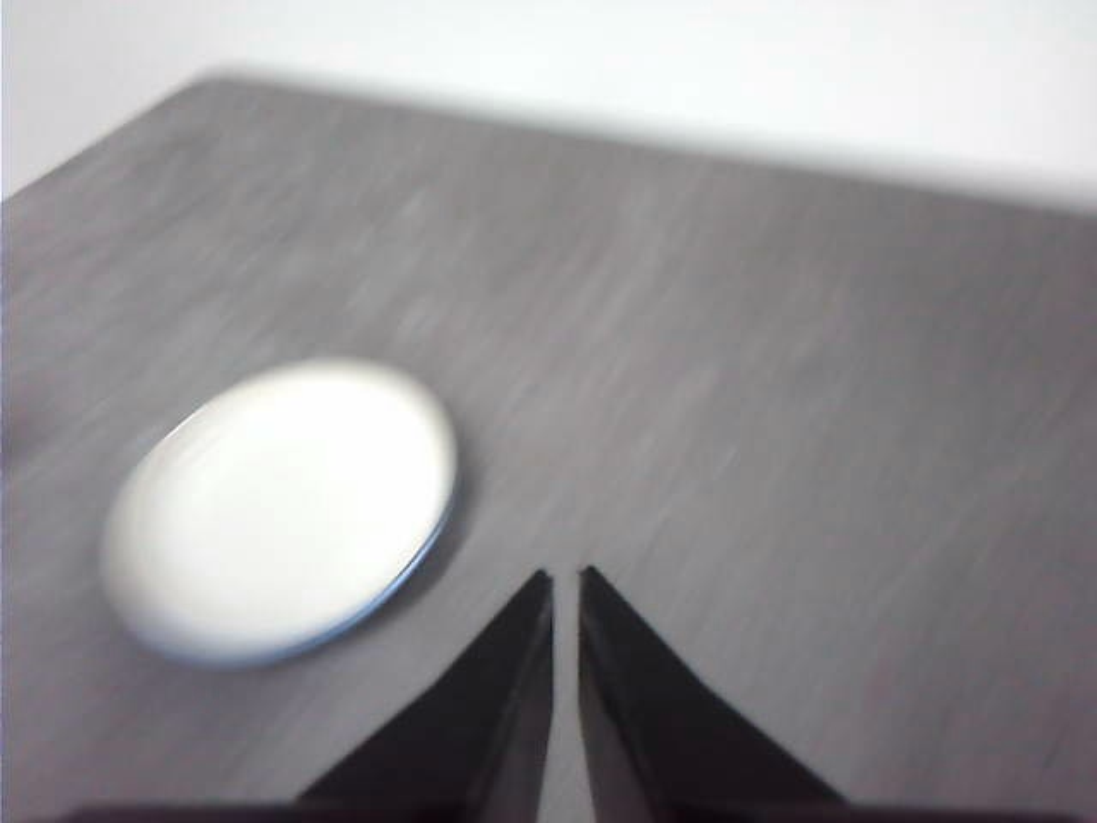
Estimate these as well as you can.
depth at the white plate: 0.513 meters
the white plate width (real): 0.249 meters
